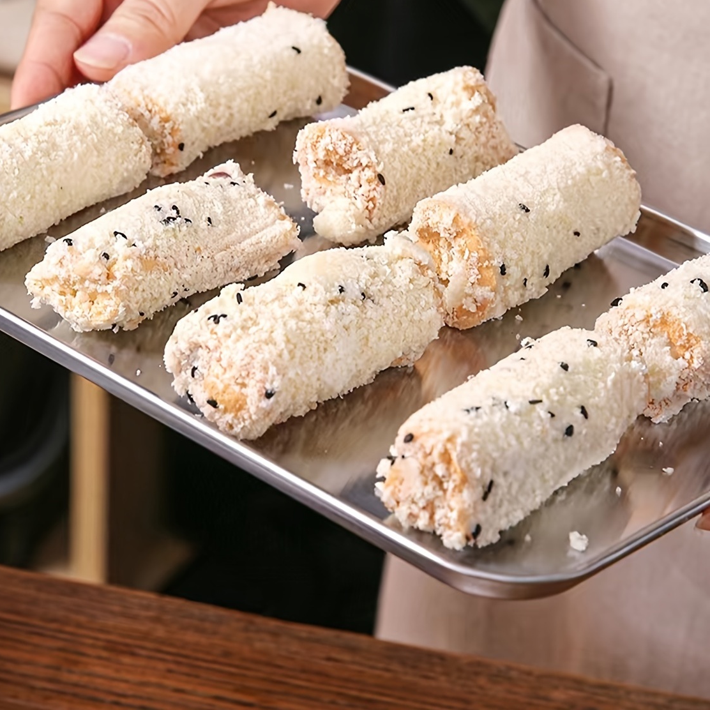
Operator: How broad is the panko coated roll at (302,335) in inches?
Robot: 1.5 inches
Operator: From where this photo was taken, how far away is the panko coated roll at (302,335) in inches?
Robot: 22.8 inches
